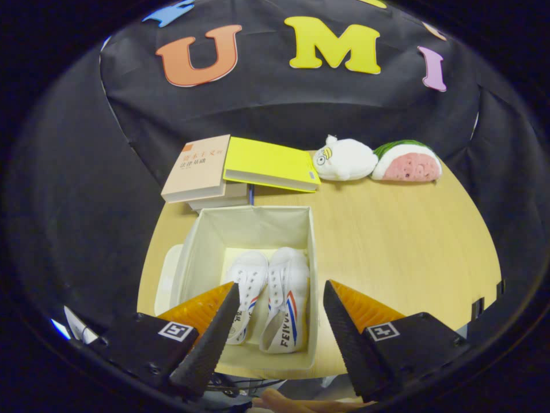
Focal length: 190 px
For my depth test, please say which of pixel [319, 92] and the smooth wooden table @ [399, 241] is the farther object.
pixel [319, 92]
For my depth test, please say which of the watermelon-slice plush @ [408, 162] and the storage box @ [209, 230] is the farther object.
watermelon-slice plush
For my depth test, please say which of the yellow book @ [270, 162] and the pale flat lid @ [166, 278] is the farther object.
yellow book
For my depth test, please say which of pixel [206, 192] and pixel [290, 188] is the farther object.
pixel [290, 188]
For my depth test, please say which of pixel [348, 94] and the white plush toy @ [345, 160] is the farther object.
pixel [348, 94]
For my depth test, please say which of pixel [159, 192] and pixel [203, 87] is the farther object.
pixel [159, 192]
